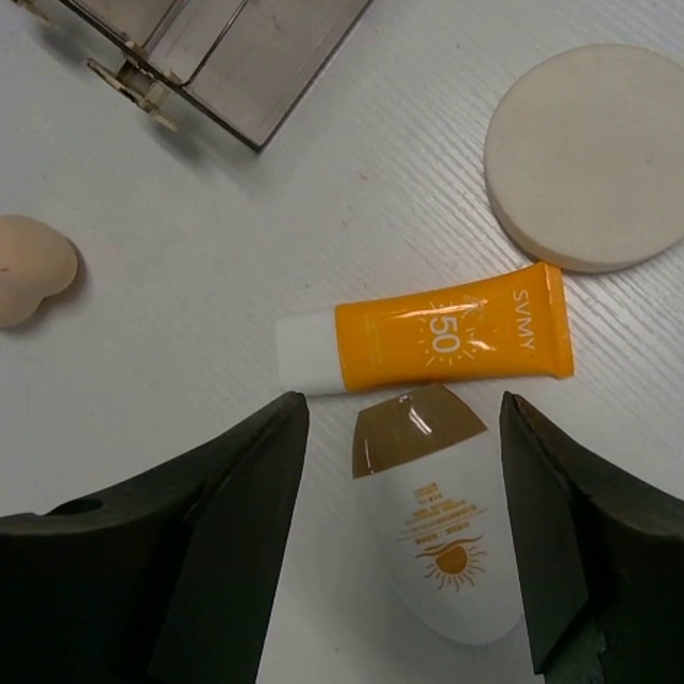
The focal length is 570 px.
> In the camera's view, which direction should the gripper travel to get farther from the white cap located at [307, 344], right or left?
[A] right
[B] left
A
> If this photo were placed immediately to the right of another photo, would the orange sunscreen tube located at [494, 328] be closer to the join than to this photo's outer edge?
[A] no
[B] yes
A
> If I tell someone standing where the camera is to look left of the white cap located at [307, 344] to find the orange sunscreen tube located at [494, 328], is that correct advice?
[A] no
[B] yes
A
